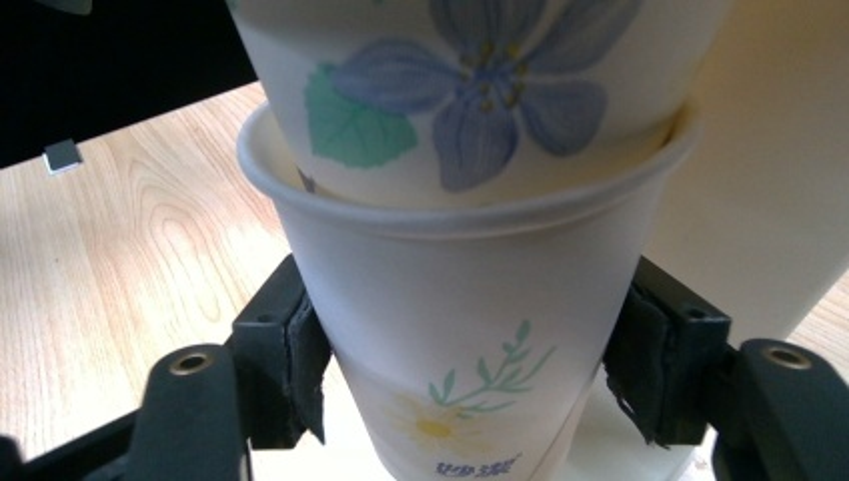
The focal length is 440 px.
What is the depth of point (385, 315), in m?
0.058
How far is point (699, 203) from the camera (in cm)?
9.5
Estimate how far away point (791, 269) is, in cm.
8.8
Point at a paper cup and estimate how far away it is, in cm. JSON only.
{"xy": [455, 103], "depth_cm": 4.1}
